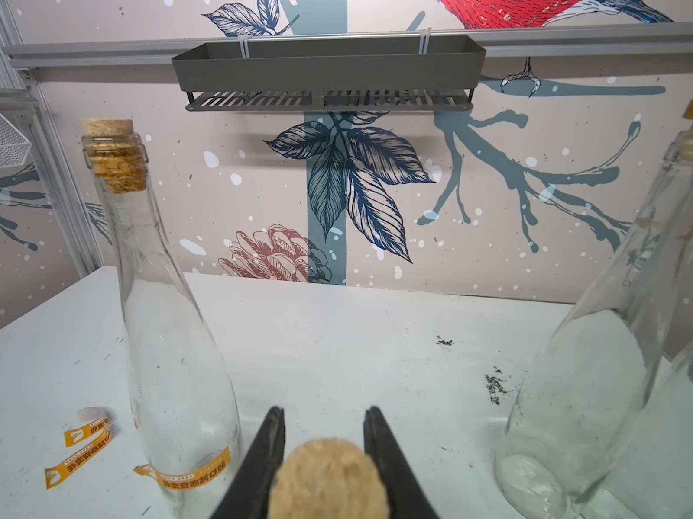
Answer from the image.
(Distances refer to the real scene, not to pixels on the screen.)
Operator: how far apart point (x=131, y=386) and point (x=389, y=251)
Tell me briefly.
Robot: roughly 51.2cm
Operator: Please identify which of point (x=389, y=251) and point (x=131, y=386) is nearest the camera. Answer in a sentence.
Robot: Point (x=131, y=386) sits closer.
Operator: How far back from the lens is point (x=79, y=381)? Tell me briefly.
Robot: Close to 39.2cm.
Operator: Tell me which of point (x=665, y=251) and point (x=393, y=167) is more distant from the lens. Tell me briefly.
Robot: Point (x=393, y=167).
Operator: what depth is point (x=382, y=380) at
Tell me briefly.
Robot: Depth: 42.6cm.
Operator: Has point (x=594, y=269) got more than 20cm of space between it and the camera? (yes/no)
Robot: yes
